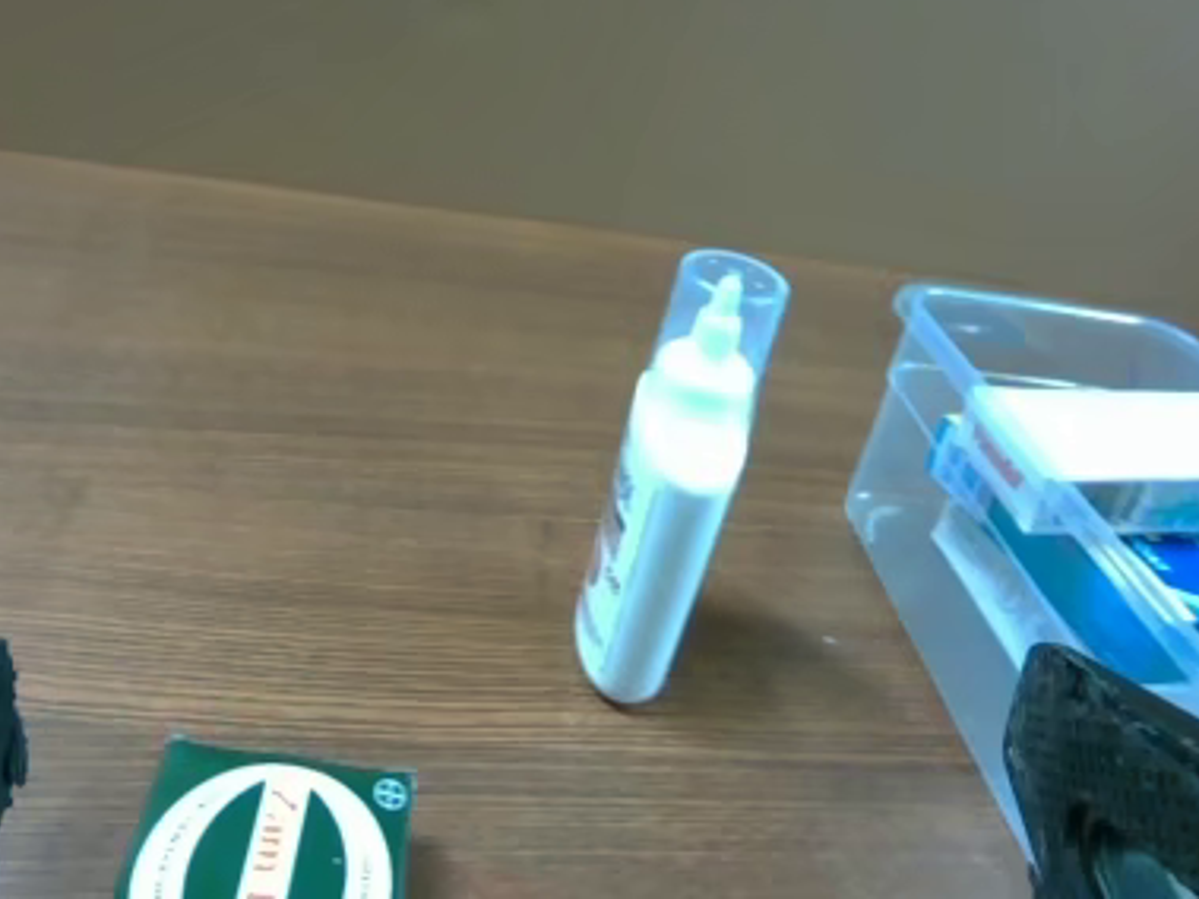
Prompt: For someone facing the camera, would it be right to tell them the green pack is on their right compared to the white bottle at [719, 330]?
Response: yes

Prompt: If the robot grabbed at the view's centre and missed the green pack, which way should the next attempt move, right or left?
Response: left

